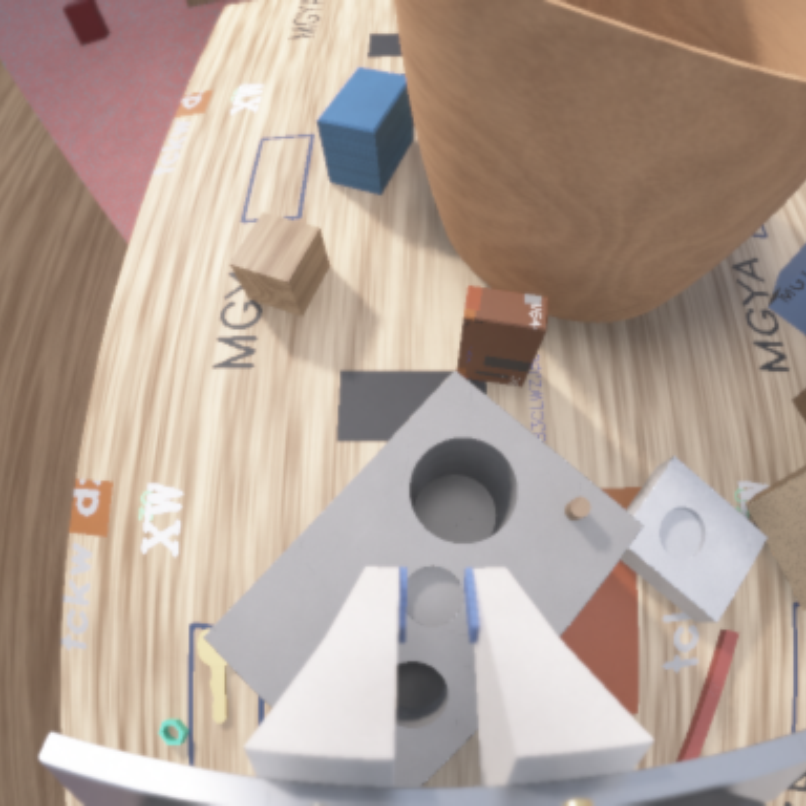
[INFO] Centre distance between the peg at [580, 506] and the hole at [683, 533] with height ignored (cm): 6.8
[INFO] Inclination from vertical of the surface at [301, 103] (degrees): 90
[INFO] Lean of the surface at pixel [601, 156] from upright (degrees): 3
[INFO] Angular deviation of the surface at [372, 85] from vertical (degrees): 90
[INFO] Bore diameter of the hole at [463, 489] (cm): 3.9
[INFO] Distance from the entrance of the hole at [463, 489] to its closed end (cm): 6.2
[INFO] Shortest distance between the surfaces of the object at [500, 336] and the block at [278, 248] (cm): 8.9
